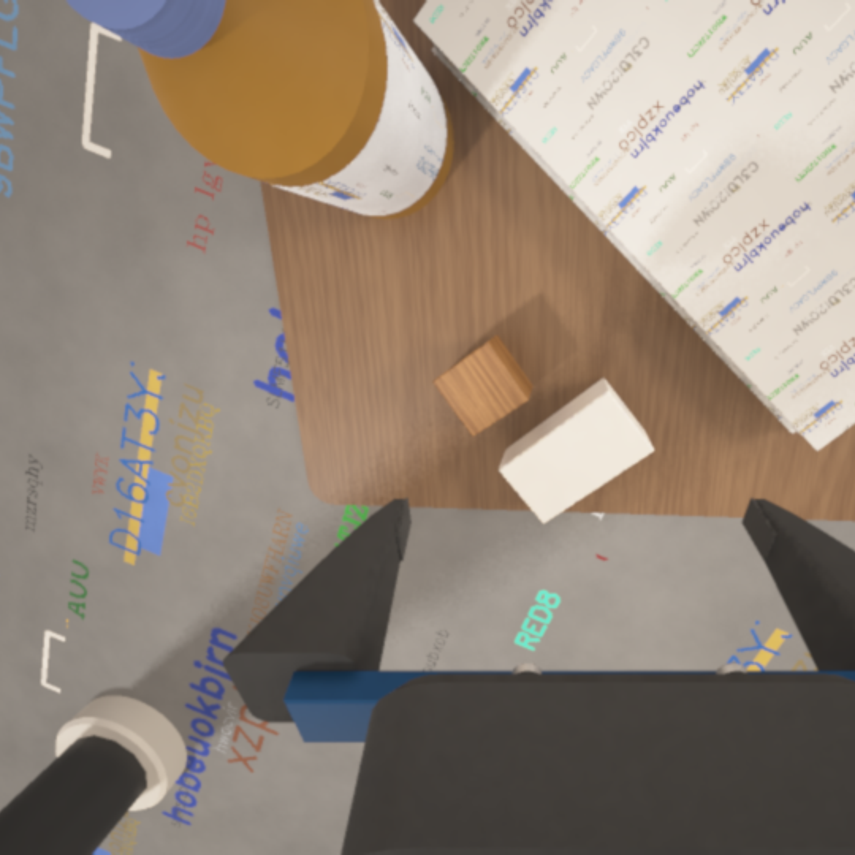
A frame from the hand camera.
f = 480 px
the bottle depth from viewpoint: 12.3 centimeters
forward reach from fingertips to the block at (485, 385): 9.6 centimeters
the point at (18, 189) forward distance from tips along the gripper's axis: 18.8 centimeters
